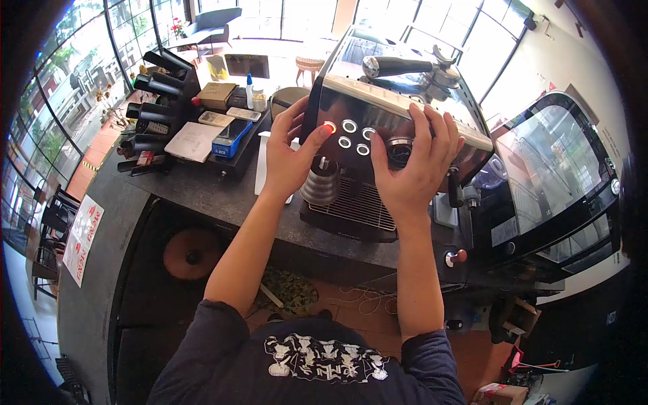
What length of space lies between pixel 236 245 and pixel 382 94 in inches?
11.80

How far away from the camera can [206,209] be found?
649 millimetres

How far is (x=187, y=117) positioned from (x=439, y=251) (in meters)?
1.110

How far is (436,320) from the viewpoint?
0.281 m

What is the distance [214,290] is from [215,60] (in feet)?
2.850

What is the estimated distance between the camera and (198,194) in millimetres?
664

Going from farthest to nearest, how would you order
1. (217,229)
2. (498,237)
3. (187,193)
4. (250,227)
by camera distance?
(217,229) > (187,193) > (498,237) > (250,227)

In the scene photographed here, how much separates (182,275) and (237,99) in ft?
2.507

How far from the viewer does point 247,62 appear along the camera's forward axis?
0.654 meters

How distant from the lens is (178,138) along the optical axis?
0.624 metres

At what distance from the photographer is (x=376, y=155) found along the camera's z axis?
0.253 m

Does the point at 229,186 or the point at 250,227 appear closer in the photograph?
the point at 250,227

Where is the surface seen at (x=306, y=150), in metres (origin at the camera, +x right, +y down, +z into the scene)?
(-0.017, -0.076, 0.281)

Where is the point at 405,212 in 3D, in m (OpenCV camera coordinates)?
(0.111, 0.009, 0.254)

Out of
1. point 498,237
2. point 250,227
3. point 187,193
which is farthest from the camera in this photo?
point 187,193

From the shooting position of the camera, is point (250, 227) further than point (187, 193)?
No

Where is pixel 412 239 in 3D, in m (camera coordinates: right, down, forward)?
(0.130, 0.046, 0.265)

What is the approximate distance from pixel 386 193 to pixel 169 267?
0.884 meters

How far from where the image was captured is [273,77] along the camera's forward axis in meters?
0.752

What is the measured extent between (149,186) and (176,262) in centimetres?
33.5

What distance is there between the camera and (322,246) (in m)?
0.640

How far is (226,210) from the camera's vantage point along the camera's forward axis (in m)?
0.653
